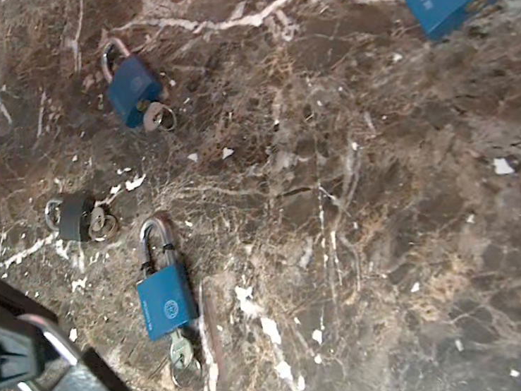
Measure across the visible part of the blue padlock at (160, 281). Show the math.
True span ≈ 7.2 cm
Edge pixels: (142, 224), (175, 330)
Span in the image = √((175 − 142)² + (330 − 224)²) = 111 px
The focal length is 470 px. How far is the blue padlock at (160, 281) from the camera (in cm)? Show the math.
Distance from the camera = focal length × true span ÷ span in the image = 470 × 7.2 ÷ 111 = 30.5 cm
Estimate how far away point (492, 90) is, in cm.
20.3
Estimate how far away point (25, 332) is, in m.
0.144
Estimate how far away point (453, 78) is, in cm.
21.4
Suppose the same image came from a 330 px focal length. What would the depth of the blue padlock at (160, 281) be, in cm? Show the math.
Distance from the camera = focal length × true span ÷ span in the image = 330 × 7.2 ÷ 111 = 21.4 cm
